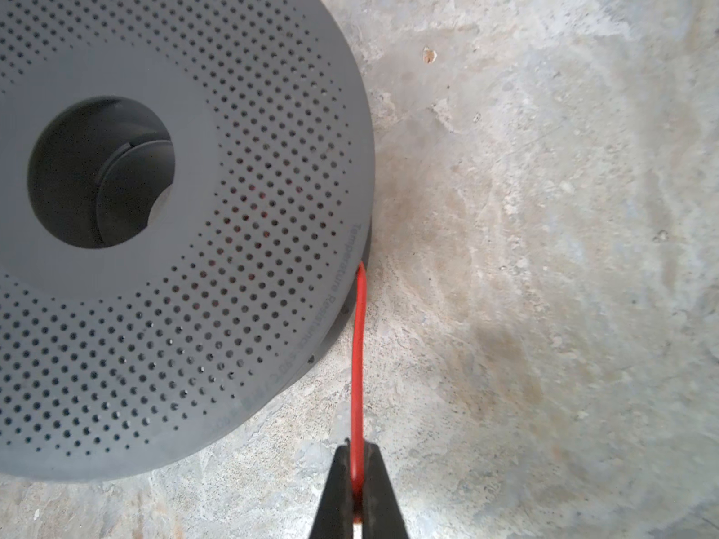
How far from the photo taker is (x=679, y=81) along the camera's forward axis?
0.131 m

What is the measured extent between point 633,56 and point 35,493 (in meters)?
0.501

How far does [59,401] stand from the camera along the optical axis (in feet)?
0.319

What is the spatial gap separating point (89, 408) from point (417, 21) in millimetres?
248

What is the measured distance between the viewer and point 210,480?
17.7 centimetres

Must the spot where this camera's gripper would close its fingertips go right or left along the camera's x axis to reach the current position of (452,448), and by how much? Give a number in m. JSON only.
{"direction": "right", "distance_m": 0.042}

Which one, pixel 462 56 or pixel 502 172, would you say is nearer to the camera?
pixel 502 172

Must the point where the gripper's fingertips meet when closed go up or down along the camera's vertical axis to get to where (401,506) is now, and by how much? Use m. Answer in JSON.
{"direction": "down", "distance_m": 0.044}

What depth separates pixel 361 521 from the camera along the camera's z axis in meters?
0.066

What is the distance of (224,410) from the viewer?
0.313ft

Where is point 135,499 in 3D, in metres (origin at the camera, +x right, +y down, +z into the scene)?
(-0.155, 0.149, 0.199)

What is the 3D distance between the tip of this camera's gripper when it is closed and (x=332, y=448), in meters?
0.068

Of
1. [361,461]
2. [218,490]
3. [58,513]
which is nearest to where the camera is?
[361,461]

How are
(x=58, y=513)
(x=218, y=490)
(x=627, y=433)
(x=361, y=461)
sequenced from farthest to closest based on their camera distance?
(x=58, y=513), (x=218, y=490), (x=627, y=433), (x=361, y=461)

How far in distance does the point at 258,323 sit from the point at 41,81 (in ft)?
0.393

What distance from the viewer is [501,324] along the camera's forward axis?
0.438 ft

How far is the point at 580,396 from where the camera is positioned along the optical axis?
0.378 feet

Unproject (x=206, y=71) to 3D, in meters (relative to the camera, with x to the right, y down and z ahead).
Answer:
(-0.057, -0.069, 0.119)

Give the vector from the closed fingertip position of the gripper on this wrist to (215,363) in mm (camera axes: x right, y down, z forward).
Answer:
(-46, -28, 7)

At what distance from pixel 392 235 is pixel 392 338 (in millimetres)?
53

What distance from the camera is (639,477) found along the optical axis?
102 mm

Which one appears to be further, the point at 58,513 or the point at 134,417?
the point at 58,513

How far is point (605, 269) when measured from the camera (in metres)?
0.123

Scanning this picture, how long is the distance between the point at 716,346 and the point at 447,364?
9.1 centimetres

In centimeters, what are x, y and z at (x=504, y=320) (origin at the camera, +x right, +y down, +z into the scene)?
(6.4, 2.2, 13.4)

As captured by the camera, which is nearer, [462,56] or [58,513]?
[462,56]

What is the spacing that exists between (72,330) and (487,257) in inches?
6.48
